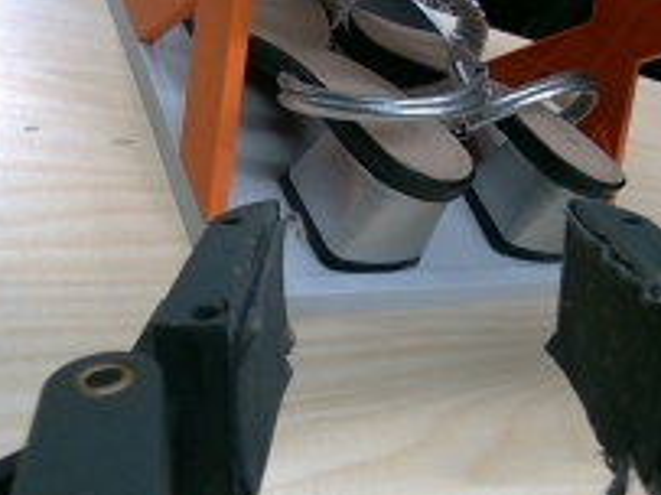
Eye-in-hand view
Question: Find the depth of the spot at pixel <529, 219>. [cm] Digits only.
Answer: 31.5

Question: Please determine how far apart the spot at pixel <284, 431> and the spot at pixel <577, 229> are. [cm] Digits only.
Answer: 14.9

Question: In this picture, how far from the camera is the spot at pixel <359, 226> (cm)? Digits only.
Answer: 25.9

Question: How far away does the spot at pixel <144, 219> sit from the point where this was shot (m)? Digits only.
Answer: 0.255

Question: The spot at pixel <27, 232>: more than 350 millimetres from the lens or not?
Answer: No

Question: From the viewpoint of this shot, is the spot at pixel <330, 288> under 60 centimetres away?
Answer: Yes

